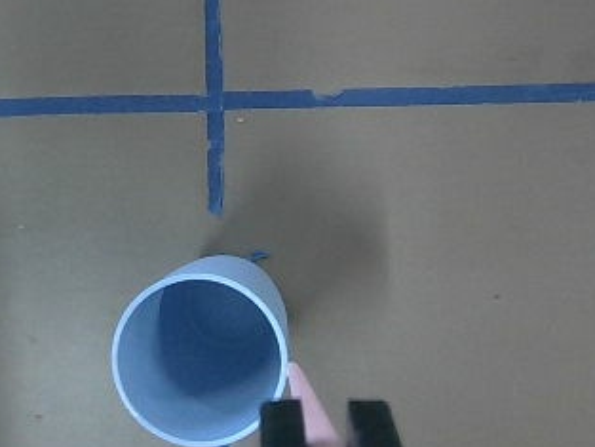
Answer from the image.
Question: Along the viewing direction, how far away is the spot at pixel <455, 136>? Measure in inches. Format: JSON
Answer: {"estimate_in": 18.8}

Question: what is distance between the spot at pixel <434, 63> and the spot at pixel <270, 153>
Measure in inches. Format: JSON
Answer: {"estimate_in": 4.0}

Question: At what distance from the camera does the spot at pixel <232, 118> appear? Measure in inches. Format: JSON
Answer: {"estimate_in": 19.1}

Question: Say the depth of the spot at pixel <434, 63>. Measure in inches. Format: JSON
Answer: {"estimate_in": 18.6}

